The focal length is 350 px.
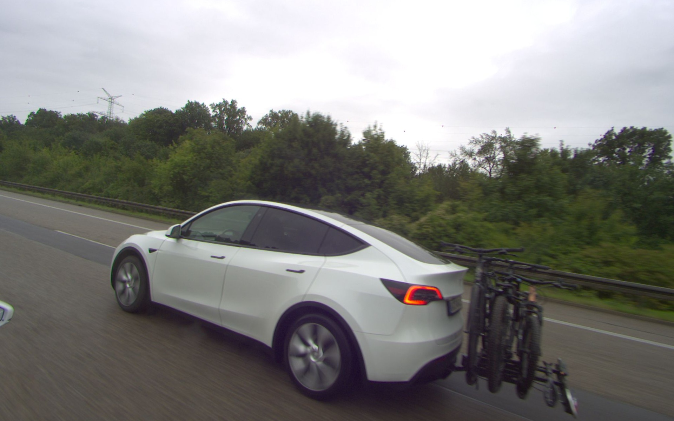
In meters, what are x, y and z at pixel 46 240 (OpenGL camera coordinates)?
(-7.39, -0.49, -8.75)

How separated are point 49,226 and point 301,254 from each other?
40.9ft

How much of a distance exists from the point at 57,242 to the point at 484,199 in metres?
19.2

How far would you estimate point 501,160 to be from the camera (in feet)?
65.6

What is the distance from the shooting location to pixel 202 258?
3.73 metres

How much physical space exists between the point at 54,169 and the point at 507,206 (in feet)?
141

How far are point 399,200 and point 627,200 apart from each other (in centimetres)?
2938

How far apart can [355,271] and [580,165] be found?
3664cm

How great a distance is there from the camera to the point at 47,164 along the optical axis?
4048cm

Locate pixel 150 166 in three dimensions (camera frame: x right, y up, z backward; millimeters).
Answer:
(-16377, 4514, -30133)

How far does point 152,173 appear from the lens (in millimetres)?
31666

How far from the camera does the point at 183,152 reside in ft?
93.7

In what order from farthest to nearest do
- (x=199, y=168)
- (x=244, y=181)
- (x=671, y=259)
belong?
(x=199, y=168) → (x=244, y=181) → (x=671, y=259)

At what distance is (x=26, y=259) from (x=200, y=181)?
21.7m

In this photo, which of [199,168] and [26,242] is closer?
[26,242]

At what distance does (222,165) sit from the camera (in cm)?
2660

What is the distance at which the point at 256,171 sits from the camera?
73.9ft

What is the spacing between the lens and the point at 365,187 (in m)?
20.9

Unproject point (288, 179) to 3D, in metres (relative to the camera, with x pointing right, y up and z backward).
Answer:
(-3.16, 2.45, -21.71)

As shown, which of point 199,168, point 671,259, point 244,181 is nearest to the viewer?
point 671,259

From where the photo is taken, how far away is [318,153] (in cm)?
1966

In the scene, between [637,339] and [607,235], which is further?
[607,235]
